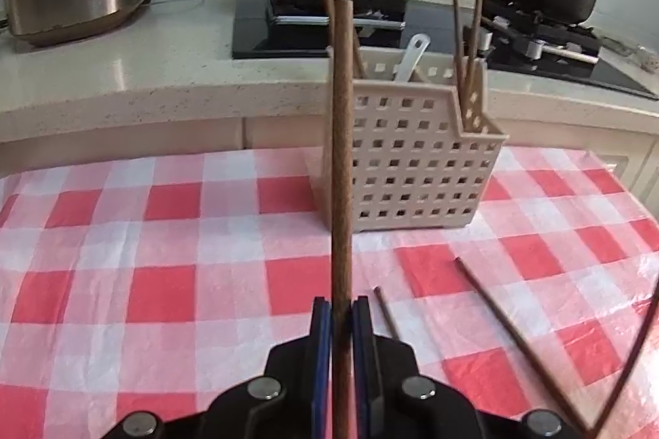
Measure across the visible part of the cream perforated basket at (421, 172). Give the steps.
Physical size ≈ 16.3 cm
Opposite edges: (429, 53), (429, 227)
Size in pixels = 227 - 53 = 174 px
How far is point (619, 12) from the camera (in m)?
1.025
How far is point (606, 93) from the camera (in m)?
0.549
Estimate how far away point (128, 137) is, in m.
0.403
